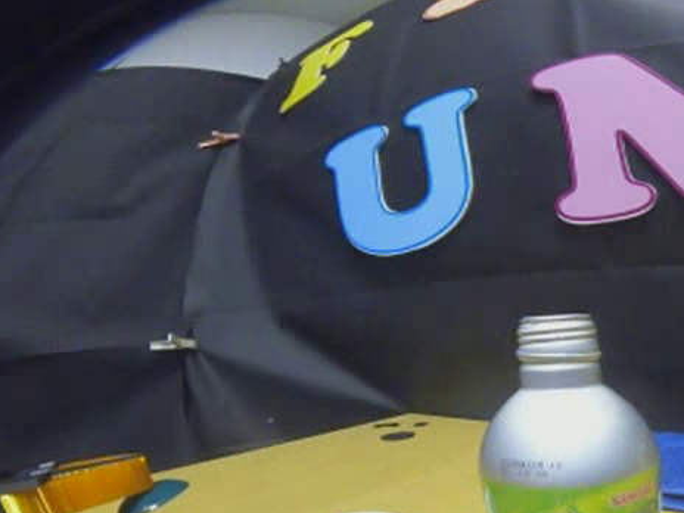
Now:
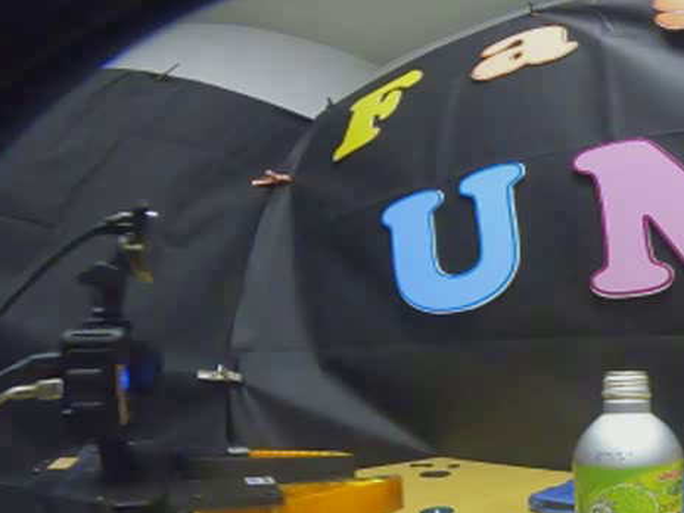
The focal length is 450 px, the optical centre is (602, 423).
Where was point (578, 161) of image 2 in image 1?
[536, 79]
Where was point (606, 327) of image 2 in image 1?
[578, 260]
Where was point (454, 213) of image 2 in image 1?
[400, 146]
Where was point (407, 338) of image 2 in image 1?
[360, 286]
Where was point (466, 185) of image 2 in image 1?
[412, 116]
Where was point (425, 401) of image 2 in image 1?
[386, 353]
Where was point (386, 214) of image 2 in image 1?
[329, 156]
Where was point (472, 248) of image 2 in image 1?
[421, 181]
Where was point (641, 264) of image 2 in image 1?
[617, 184]
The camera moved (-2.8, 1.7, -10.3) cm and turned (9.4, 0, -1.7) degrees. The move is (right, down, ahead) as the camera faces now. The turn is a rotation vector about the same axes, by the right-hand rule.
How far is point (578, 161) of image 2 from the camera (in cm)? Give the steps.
Match in image 1: (536, 79)
Lens distortion: too large to triangulate
Depth ≈ 52.9 cm
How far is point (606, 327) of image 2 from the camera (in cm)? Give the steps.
Match in image 1: (578, 260)
Lens distortion: too large to triangulate
Depth ≈ 60.0 cm
